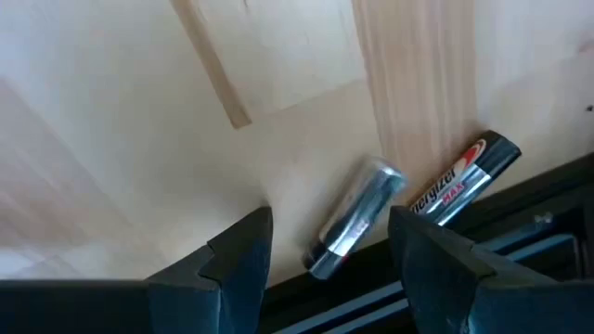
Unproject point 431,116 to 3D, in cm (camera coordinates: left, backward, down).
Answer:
(-4.4, -10.1, -1.8)

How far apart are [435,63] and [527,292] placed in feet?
0.222

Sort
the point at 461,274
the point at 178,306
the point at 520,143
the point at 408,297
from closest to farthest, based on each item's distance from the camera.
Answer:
the point at 178,306
the point at 461,274
the point at 408,297
the point at 520,143

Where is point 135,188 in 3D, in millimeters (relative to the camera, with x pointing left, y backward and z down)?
(52, -93, 6)

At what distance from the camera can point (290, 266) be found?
4.88 inches

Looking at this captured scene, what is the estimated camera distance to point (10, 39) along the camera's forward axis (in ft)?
0.222

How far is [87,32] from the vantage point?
2.75 inches

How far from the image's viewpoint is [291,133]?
0.307 feet

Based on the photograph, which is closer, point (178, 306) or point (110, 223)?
point (178, 306)

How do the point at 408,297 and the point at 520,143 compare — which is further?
the point at 520,143

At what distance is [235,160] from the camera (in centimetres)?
9.5

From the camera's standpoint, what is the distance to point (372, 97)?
0.093 metres

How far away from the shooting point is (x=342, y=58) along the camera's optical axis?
0.085m

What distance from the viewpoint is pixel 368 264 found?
0.400ft

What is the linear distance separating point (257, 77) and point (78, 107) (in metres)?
0.047

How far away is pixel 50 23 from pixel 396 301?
13.9cm

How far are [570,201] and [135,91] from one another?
15.3 centimetres

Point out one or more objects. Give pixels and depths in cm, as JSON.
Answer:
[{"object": "dark frame rail", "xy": [520, 231], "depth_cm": 11.2}]
